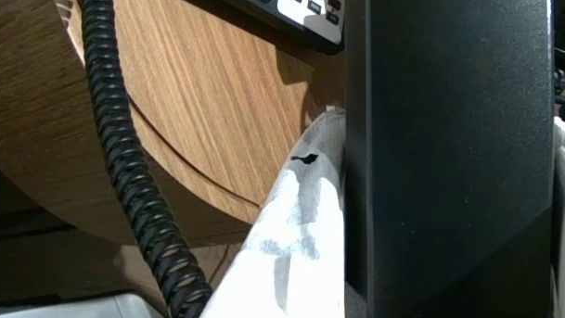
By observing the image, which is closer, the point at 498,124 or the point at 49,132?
the point at 498,124

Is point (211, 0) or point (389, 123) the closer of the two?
point (389, 123)

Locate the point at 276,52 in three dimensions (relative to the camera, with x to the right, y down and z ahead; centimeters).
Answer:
(-0.2, -7.9, 45.9)

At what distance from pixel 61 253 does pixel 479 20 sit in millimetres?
977

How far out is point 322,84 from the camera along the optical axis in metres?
0.495

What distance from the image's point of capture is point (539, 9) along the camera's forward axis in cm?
8.9

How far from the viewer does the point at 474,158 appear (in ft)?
0.300

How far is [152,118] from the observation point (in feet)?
1.195

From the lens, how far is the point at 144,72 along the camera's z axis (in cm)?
37.0

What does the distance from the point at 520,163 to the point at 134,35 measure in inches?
12.35

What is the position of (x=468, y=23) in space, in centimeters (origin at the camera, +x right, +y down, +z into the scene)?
(2.9, -2.1, 9.1)

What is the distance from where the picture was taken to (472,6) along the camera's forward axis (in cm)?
9.0

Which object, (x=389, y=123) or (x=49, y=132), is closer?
(x=389, y=123)

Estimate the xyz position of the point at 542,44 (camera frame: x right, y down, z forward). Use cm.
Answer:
(4.0, -1.8, 8.9)

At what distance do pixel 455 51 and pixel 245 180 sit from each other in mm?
325

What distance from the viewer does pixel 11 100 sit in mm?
395

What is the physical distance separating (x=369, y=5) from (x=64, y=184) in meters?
0.357

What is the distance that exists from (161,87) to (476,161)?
30.7cm

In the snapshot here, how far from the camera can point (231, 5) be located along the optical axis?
0.415 metres

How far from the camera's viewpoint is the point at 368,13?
0.303 feet
